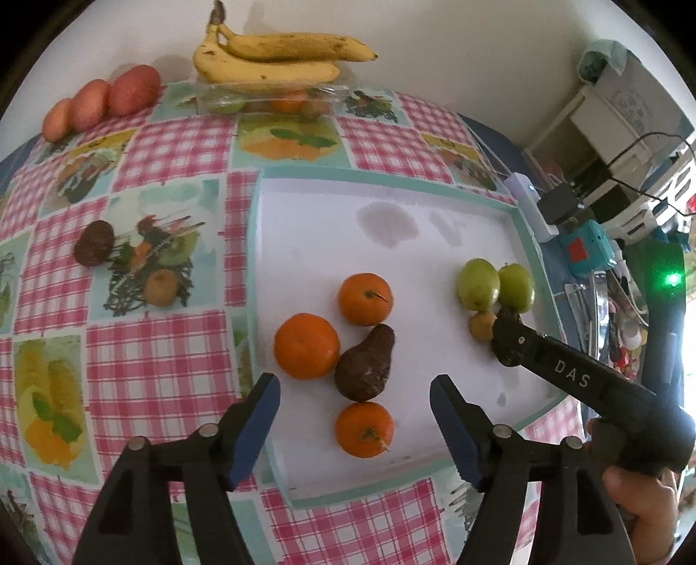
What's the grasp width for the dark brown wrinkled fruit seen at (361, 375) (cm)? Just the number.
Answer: 3.1
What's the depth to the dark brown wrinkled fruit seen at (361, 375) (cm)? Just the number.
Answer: 15.0
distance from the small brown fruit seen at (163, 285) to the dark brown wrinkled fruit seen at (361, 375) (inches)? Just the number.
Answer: 5.4
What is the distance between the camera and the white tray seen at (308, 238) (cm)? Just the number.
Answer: 20.0
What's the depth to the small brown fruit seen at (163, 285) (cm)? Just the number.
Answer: 14.0
